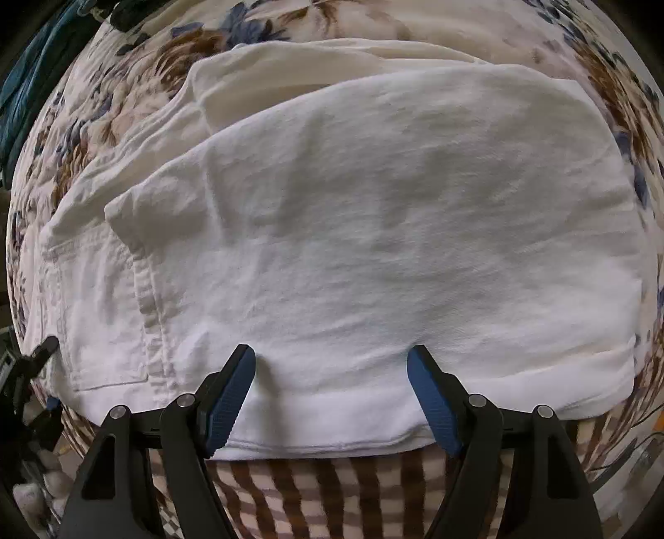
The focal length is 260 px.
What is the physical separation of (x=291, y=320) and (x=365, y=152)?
0.258 feet

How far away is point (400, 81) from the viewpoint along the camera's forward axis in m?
0.08

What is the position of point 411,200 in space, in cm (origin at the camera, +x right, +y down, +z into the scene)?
(3.1, -3.1, 9.4)

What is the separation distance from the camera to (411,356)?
0.11m

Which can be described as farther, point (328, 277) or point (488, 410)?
point (328, 277)

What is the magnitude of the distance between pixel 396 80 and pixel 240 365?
134 mm

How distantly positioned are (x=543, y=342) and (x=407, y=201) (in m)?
0.10

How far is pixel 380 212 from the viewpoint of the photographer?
98 millimetres

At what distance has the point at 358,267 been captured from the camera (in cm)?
10.6

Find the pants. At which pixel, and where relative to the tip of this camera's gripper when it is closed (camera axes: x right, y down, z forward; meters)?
(374, 224), offset (0.015, -0.058, -0.030)

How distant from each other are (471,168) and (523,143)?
0.100 ft

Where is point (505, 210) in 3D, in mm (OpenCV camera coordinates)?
(71, -29, 86)

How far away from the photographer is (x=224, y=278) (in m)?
0.12

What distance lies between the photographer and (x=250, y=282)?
0.385 feet

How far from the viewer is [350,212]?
3.97 inches

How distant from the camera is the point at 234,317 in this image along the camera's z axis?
0.404 feet

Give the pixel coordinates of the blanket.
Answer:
[324,494]

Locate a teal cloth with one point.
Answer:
[25, 83]

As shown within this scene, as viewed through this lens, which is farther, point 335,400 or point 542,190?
point 335,400
